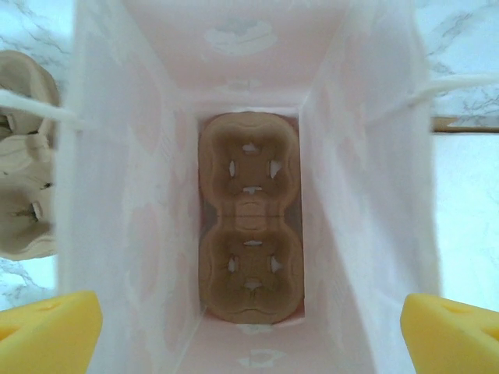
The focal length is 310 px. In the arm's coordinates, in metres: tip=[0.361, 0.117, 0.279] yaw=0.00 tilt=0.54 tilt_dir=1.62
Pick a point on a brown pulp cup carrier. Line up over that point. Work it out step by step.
Brown pulp cup carrier: pixel (250, 252)
Going straight down, the gripper lands at: (259, 246)
Gap right in the picture ~ -0.010 m
Gap up in the picture ~ -0.008 m
Picture right, in the arm's axes = (cos(yaw), sin(yaw)) = (cos(0.00), sin(0.00)) = (1.000, 0.000)
Picture up, in the arm's axes = (-sin(yaw), cos(yaw)) = (0.000, 1.000)
Move = gap right * picture right + gap up * picture up = -0.010 * (1.000, 0.000) + (-0.008) * (0.000, 1.000) = (-0.010, -0.008) m
Target = tip + move = (0.361, 0.117) + (-0.010, -0.008) = (0.351, 0.109) m
Length of the move = sqrt((-0.010)**2 + (-0.008)**2) = 0.013 m
Lined up to begin with (within 0.02 m)? 0.013 < 0.02, so yes
